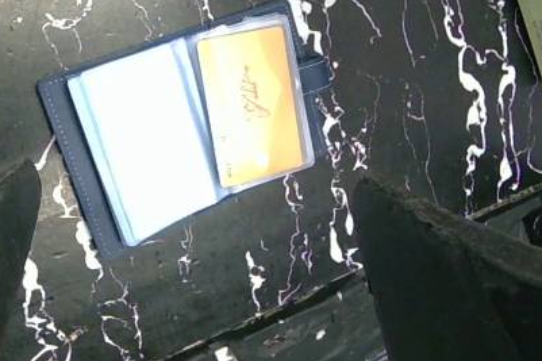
Prompt: Does the orange credit card lie left or right of the jaws?
Response: Right

Prompt: How far ahead of your fingertips is the orange credit card, counting only the way the gripper faces in m?
Response: 0.134 metres

